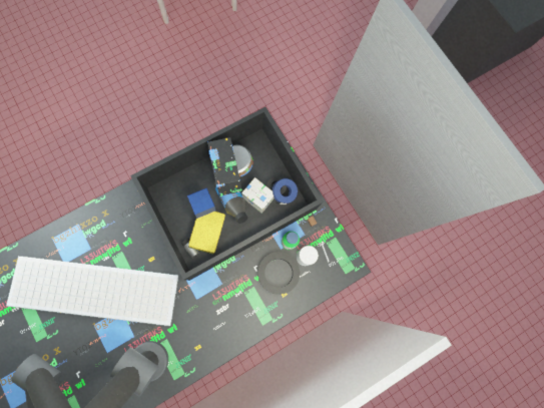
Operator: Depth estimate for the cylinder seen at column 307, row 256, please. Report lengths in cm. Format: JSON
Robot: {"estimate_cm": 106.0}
Operator: If I drew a straight line from the sponge seen at column 206, row 233 to the box seen at column 224, row 166, how long would it be in cm? Format: JSON
Robot: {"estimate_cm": 19.2}
Operator: Now find how far pixel column 223, row 289 is from pixel column 368, row 81. Report lengths in cm. Format: JSON
Robot: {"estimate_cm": 77.2}
Operator: need distance the cylinder seen at column 307, row 256 to pixel column 186, row 133
Report lengths in cm. Format: JSON
Robot: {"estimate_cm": 122.5}
Operator: So which is further, pixel column 284, row 47 or the sponge seen at column 206, row 233? Format: JSON
Robot: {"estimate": "pixel column 284, row 47"}
Operator: distance from camera to the box seen at column 224, row 166 in cm? Format: JSON
Robot: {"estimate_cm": 101.6}
